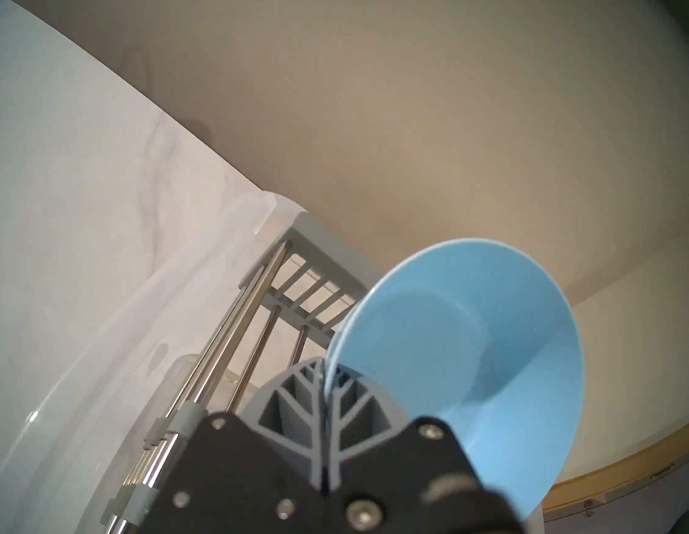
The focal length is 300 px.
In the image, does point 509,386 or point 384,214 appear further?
point 384,214

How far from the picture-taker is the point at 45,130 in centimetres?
34.5

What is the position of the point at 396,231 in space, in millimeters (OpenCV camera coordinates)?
(167, -111, 946)

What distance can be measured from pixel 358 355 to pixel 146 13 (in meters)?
0.973

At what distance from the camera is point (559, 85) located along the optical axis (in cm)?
64.0

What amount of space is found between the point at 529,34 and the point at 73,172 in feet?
3.040

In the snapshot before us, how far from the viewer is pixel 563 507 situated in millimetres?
788

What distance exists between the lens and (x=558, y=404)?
0.514 feet

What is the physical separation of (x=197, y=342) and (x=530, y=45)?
2.944ft

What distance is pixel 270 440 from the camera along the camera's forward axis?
0.073m

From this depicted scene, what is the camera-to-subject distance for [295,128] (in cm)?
78.2

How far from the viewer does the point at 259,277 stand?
7.61 inches

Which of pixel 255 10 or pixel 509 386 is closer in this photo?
pixel 509 386

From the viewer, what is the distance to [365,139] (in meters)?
0.786

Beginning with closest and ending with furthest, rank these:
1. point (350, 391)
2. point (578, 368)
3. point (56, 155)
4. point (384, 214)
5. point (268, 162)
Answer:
point (350, 391) → point (578, 368) → point (56, 155) → point (268, 162) → point (384, 214)

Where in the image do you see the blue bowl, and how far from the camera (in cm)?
[466,373], 18.7 cm

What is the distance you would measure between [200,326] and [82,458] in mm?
201

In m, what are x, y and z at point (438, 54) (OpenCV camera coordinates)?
(0.220, -0.487, 0.645)
